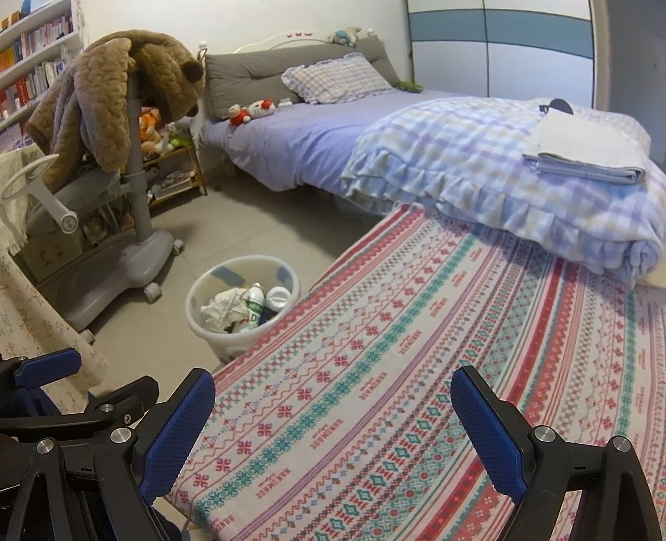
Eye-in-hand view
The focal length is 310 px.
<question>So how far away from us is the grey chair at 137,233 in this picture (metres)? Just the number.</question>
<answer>1.048</answer>
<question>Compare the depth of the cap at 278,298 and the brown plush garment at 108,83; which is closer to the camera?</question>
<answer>cap</answer>
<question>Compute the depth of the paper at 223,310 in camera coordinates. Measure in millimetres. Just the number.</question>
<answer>422</answer>
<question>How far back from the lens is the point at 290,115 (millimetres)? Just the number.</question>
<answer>1238</answer>
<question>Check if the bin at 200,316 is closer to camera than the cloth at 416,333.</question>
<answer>no</answer>
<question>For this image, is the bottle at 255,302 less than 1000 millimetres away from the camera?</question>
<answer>yes</answer>
